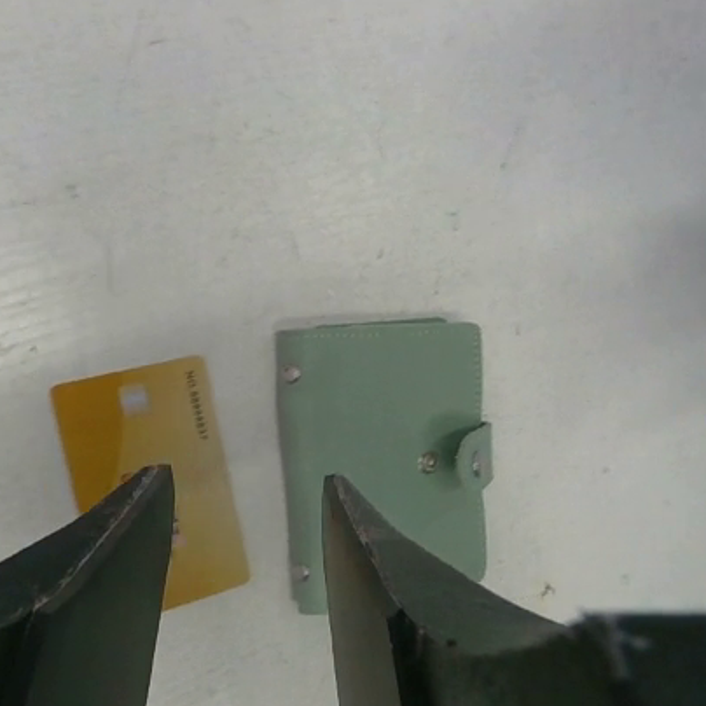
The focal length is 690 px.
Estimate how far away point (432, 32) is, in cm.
26.8
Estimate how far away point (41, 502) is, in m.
0.224
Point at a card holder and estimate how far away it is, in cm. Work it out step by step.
Location: (381, 395)
Edges: (284, 472), (489, 455)
Span in pixels = sqrt((489 - 284)^2 + (472 - 455)^2) = 206 px
Real span: about 8.1 cm
Depth = focal length * real span / span in pixels = 690 * 8.1 / 206 = 27.1 cm
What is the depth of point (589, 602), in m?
0.311
